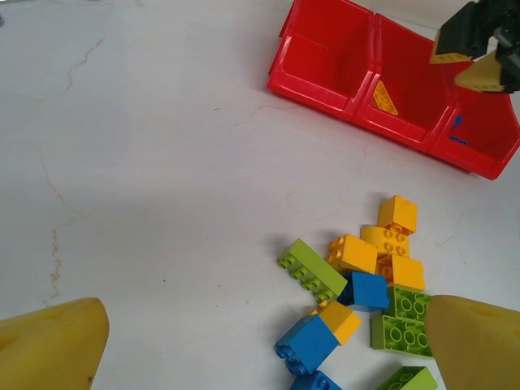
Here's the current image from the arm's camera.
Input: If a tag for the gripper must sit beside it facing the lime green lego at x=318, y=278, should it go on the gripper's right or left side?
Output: right
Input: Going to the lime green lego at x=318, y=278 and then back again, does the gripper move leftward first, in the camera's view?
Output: no
